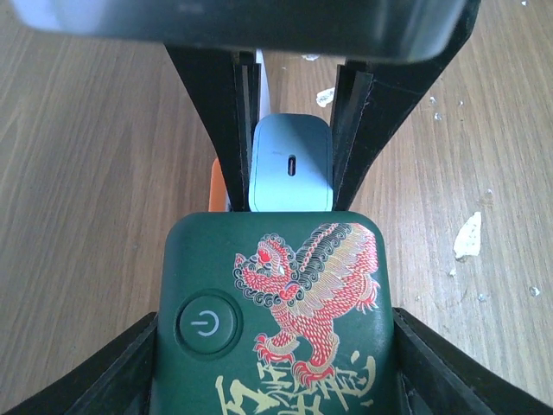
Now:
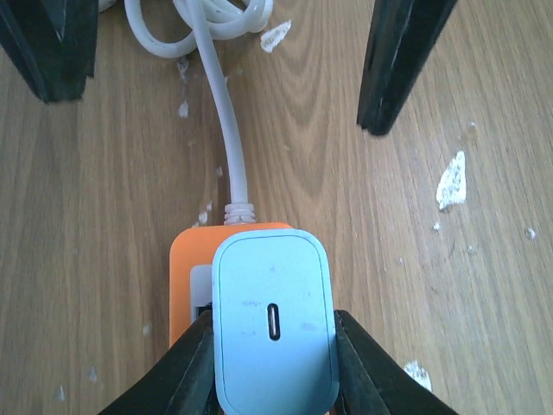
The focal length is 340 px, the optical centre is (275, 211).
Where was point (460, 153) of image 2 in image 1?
[477, 213]
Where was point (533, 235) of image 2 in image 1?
[537, 293]
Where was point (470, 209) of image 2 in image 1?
[483, 262]
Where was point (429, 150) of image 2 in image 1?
[451, 207]
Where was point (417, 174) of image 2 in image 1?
[439, 225]
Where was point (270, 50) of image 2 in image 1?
[323, 105]
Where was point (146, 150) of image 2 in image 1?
[209, 171]
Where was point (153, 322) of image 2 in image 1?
hidden
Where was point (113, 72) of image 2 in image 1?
[190, 103]
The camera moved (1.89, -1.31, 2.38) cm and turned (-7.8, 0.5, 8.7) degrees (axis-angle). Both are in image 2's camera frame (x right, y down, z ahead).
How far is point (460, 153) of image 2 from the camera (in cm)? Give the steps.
In image 1: (477, 213)
Lens distortion: small
Corrected for the turn = (477, 213) rotated by (7.8, -0.5, -8.7) degrees = (470, 136)
Shift in y = 136 − 153 = -17 px
Pixels from centre = 136 − 211 = -75 px
Depth = (focal length × move down − pixels from centre × move ahead) / shift = (340 × (-1.31) − (-75) × 2.38) / (-17) = (-445.4 − (-178.5)) / (-17) = -266.9 / (-17) = 15.7 cm
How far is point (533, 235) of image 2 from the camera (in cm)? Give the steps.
In image 1: (537, 293)
Lens distortion: small
Corrected for the turn = (537, 293) rotated by (7.8, -0.5, -8.7) degrees = (534, 206)
Shift in y = 206 − 235 = -29 px
Pixels from centre = 206 − 211 = -5 px
Depth = (focal length × move down − pixels from centre × move ahead) / shift = (340 × (-1.31) − (-5) × 2.38) / (-29) = (-445.4 − (-11.9)) / (-29) = -433.5 / (-29) = 14.9 cm
